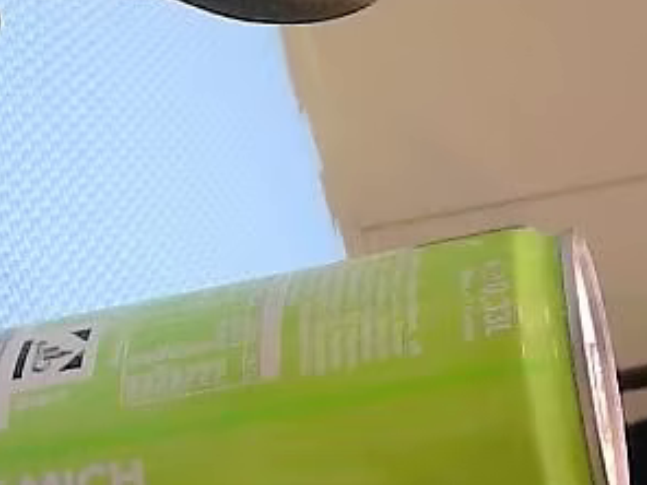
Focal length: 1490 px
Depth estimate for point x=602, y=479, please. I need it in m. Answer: The distance from the camera to point x=602, y=479 is 0.214 m.
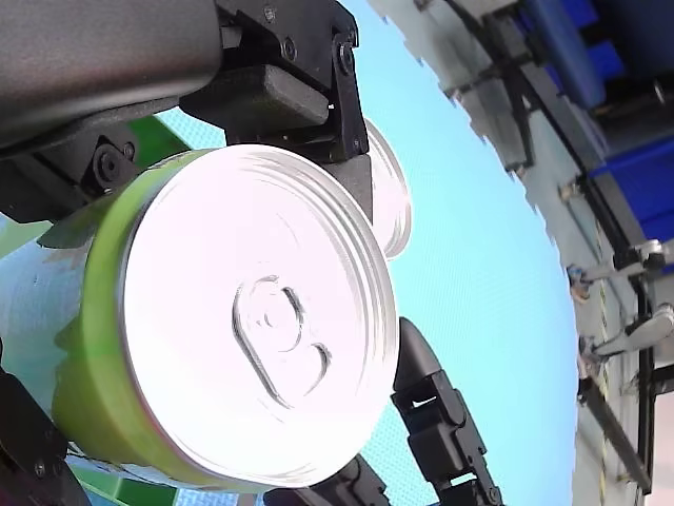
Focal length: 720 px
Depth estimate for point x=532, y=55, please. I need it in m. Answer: The distance from the camera to point x=532, y=55 is 1.863 m.
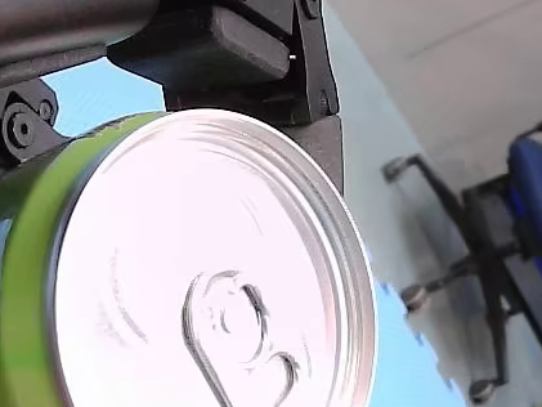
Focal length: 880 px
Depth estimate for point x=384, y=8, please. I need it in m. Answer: The distance from the camera to point x=384, y=8 is 2.329 m.
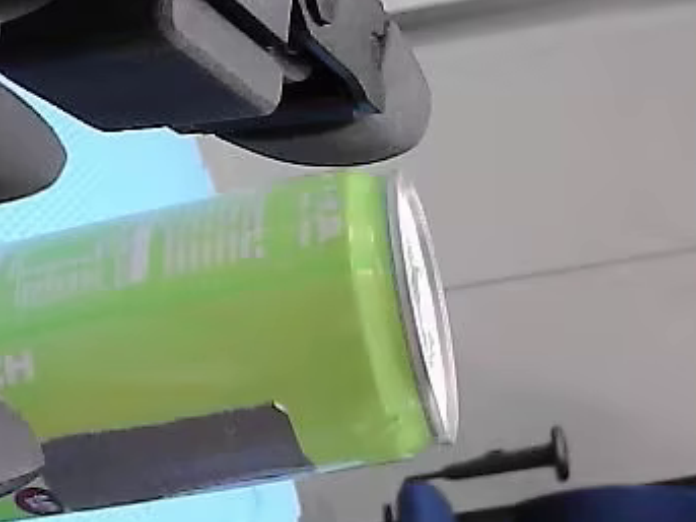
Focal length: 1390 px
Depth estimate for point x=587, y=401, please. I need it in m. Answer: The distance from the camera to point x=587, y=401 is 2.510 m.
